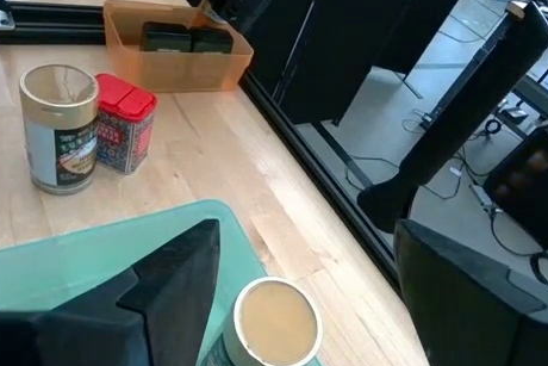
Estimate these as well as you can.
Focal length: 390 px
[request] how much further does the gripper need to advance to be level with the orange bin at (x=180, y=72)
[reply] 42.7 centimetres.
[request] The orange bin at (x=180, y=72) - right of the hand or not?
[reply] No.
